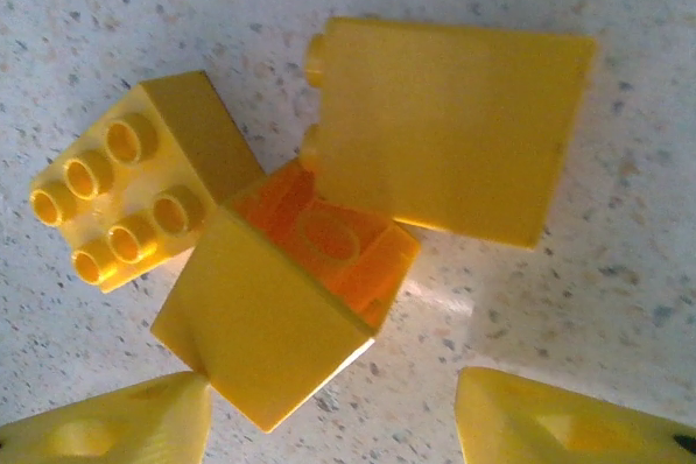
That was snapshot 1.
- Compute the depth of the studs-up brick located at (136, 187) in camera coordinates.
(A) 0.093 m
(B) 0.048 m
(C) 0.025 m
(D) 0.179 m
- A
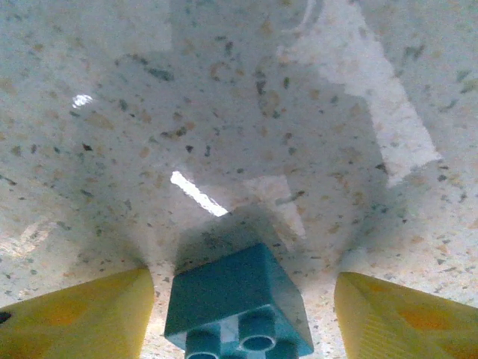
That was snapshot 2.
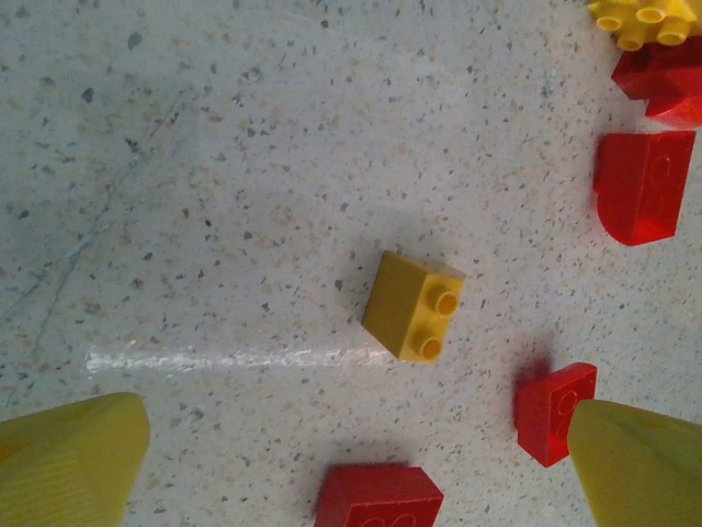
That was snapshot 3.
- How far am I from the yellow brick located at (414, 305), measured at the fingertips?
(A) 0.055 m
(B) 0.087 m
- A
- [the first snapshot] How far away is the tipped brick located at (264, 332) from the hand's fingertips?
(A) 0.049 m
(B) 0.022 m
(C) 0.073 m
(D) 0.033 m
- B
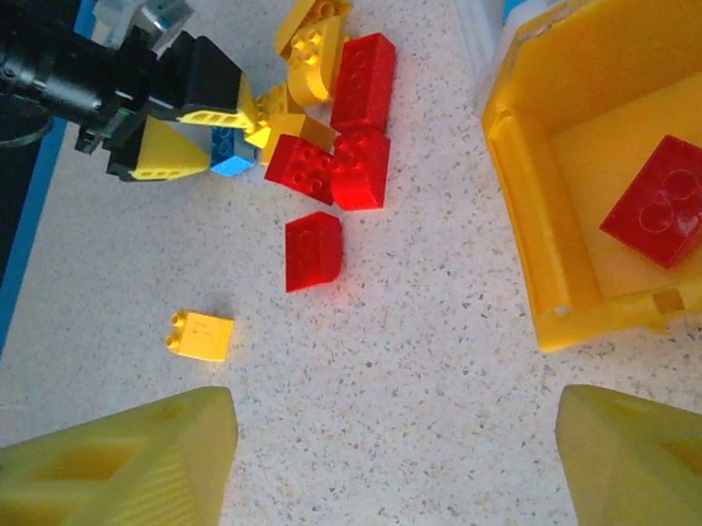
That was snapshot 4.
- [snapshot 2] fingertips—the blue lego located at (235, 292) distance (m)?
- 0.019 m
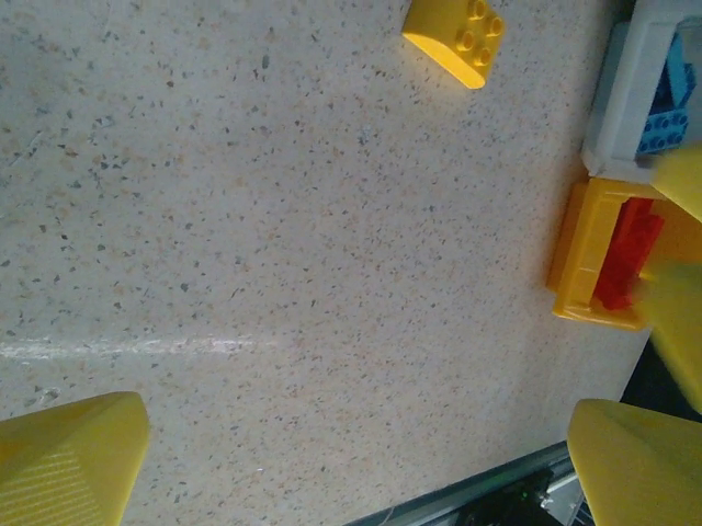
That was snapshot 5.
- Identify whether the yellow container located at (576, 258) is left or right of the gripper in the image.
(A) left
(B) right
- B
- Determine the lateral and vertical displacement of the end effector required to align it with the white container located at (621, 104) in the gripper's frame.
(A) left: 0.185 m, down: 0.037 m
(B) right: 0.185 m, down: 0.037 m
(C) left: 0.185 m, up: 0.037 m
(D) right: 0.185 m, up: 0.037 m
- D
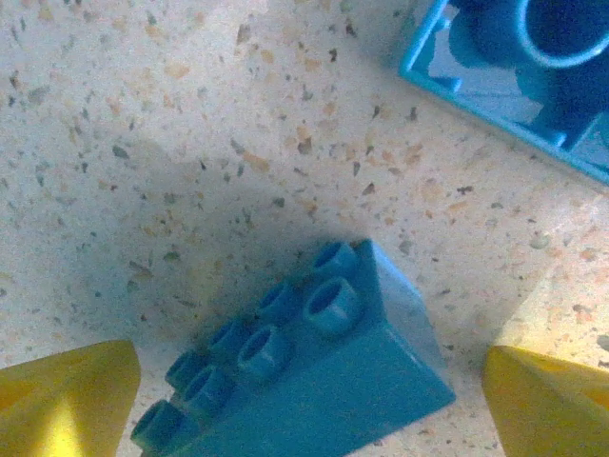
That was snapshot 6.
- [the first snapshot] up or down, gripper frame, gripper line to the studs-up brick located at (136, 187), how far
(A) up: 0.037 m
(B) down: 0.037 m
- A
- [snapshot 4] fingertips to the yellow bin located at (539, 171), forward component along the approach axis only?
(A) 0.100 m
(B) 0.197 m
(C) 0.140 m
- C
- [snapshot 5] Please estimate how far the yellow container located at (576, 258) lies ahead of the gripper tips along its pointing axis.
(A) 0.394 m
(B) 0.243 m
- B
